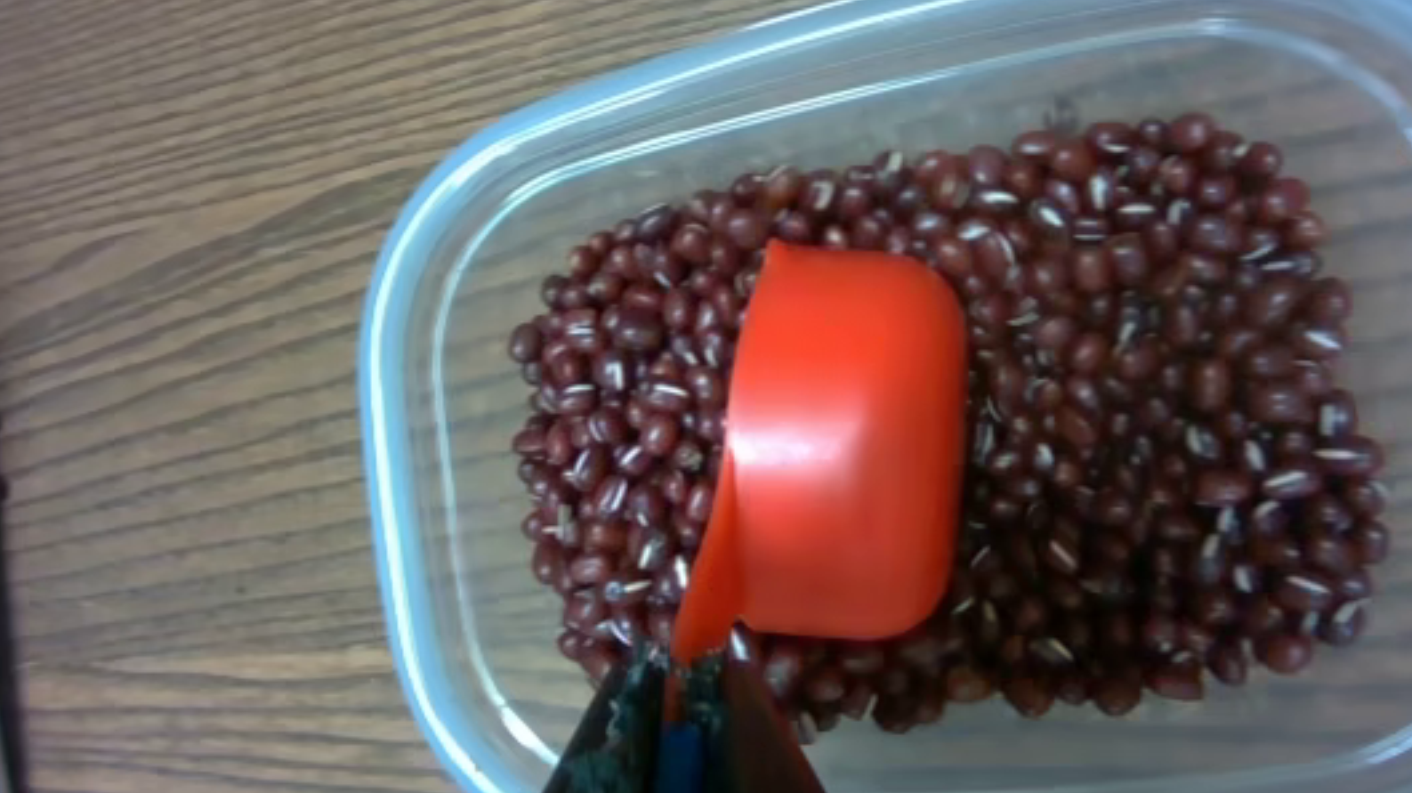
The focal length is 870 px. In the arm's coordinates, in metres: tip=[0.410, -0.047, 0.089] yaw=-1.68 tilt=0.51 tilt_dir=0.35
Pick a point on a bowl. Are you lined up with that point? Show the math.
Bowl: pixel (1367, 762)
Where the gripper would land: (813, 558)
Offset right in the picture ~ 0.103 m
Offset up in the picture ~ -0.032 m
Picture right, in the arm's axes = (cos(yaw), sin(yaw)) = (cos(-1.68), sin(-1.68)) = (-0.109, -0.994)
Picture up, in the arm's axes = (-sin(yaw), cos(yaw)) = (0.994, -0.109)
Move = offset right * picture right + offset up * picture up = 0.103 * (-0.109, -0.994) + (-0.032) * (0.994, -0.109) = (-0.043, -0.099) m
Goal = tip + move = (0.410, -0.047) + (-0.043, -0.099) = (0.367, -0.146) m
Distance to move = sqrt((-0.043)**2 + (-0.099)**2) = 0.108 m
Lined up (within 0.02 m)? 0.108 >= 0.02, so no
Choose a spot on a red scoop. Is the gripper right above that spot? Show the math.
Red scoop: pixel (876, 393)
Where the gripper would land: (813, 558)
Offset right in the picture ~ 0.017 m
Offset up in the picture ~ 0.034 m
Picture right, in the arm's axes = (cos(yaw), sin(yaw)) = (cos(-1.68), sin(-1.68)) = (-0.109, -0.994)
Picture up, in the arm's axes = (-sin(yaw), cos(yaw)) = (0.994, -0.109)
Move = offset right * picture right + offset up * picture up = 0.017 * (-0.109, -0.994) + 0.034 * (0.994, -0.109) = (0.032, -0.021) m
Goal = tip + move = (0.410, -0.047) + (0.032, -0.021) = (0.442, -0.068) m
Distance to move = sqrt(0.032**2 + (-0.021)**2) = 0.038 m
Lined up (within 0.02 m)? 0.038 >= 0.02, so no
